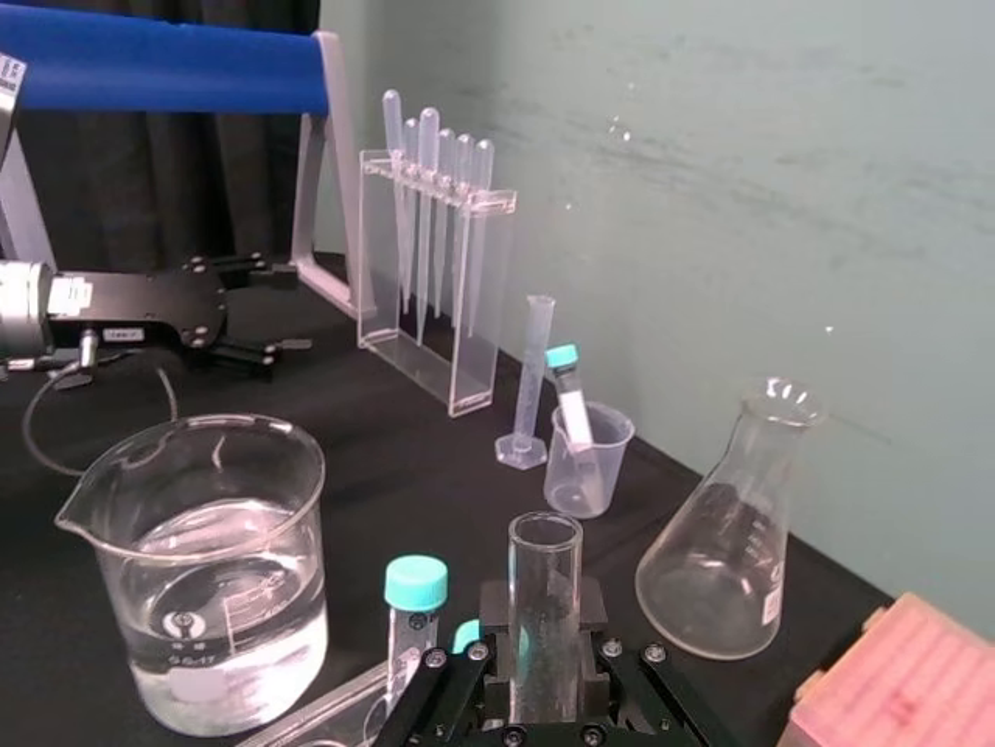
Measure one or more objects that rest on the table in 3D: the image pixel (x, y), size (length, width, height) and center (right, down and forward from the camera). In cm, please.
1. glass beaker: [204, 533]; [9.1, 8.9, 12.0]; [-12.7, 9.6, 28.1] cm

